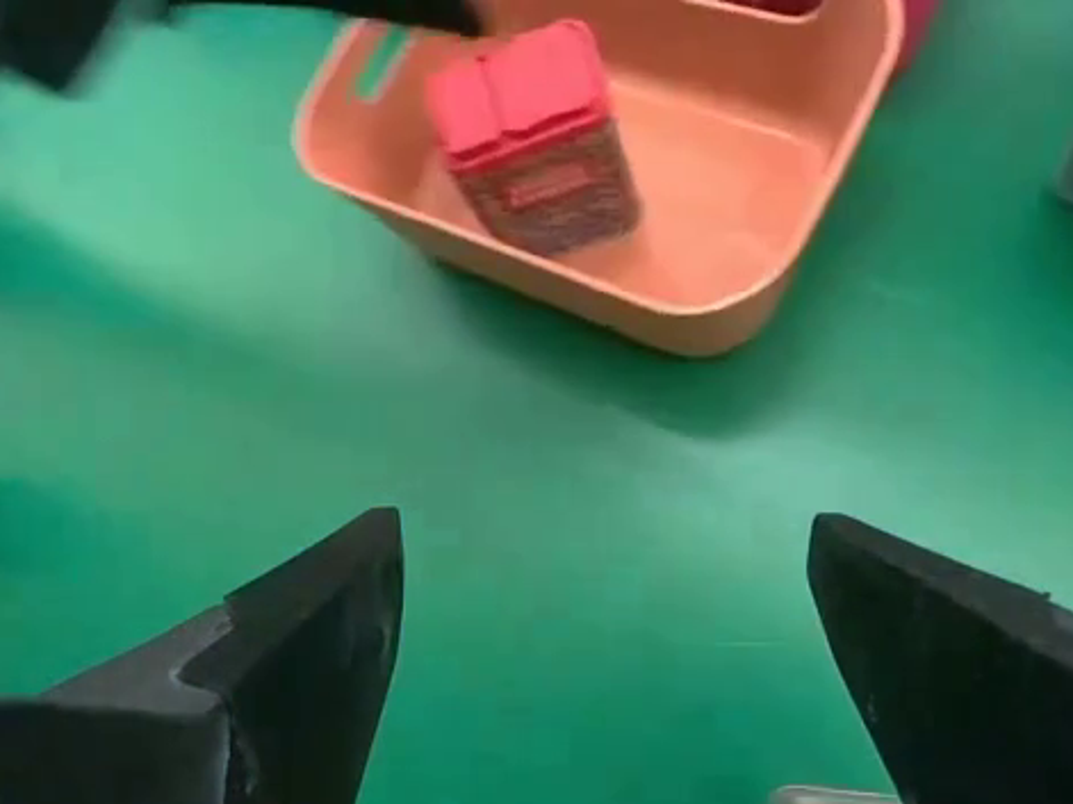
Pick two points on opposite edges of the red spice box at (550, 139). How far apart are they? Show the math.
Physical size ≈ 6.3 cm
Edges: (449, 170), (612, 121)
Size in the image = √((612 - 449)² + (170 - 121)²) = 170 px
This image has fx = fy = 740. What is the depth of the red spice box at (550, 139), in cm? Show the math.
Distance from the camera = focal length × physical size / size in the image = 740 × 6.3 / 170 = 27.4 cm
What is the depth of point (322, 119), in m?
0.30
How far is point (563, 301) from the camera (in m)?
0.31
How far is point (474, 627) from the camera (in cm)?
30.4
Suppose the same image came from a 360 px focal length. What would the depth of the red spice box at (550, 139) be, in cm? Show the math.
Distance from the camera = focal length × physical size / size in the image = 360 × 6.3 / 170 = 13.3 cm
